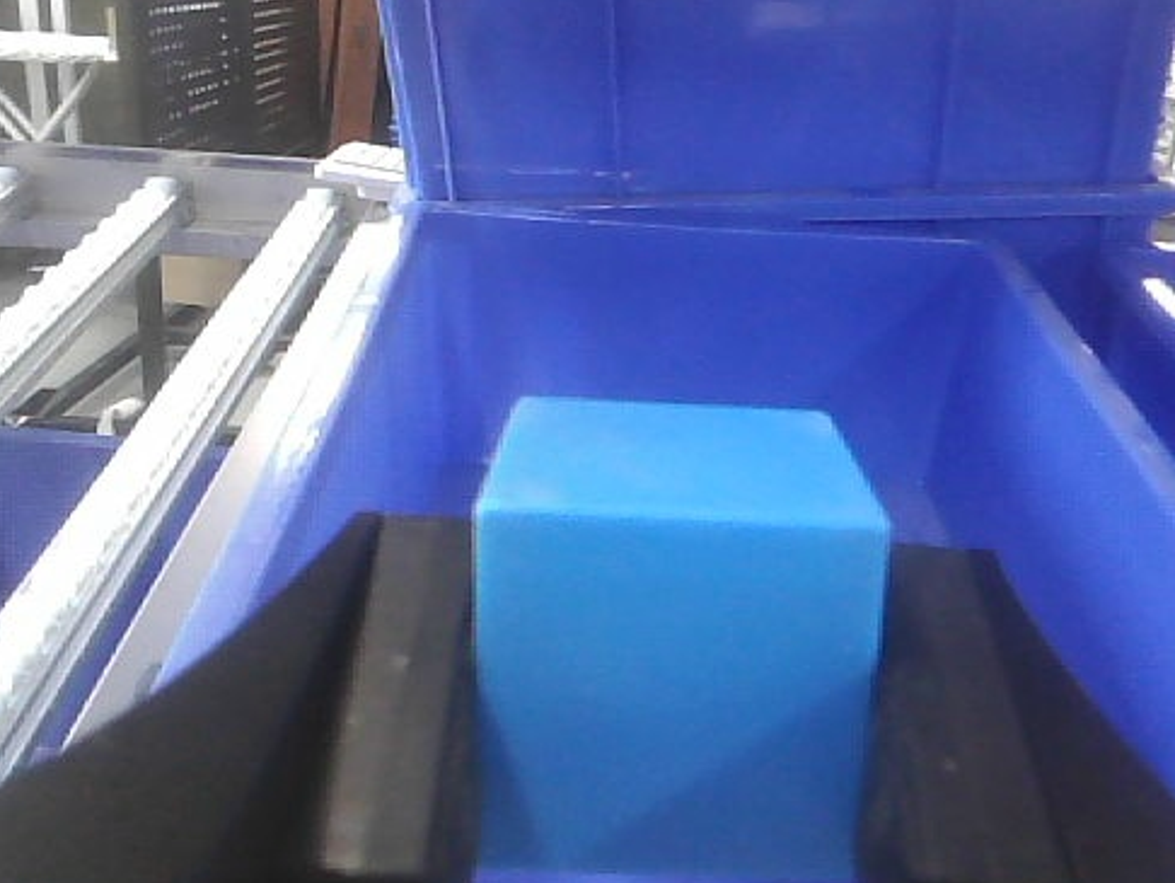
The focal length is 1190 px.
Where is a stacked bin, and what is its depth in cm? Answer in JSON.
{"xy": [784, 52], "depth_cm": 67.0}
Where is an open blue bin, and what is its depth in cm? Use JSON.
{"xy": [1038, 463], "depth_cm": 57.8}
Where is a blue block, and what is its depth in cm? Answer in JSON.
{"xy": [680, 635], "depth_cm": 10.3}
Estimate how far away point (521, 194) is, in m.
0.715
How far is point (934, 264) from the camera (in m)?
0.697
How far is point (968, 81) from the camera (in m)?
0.678
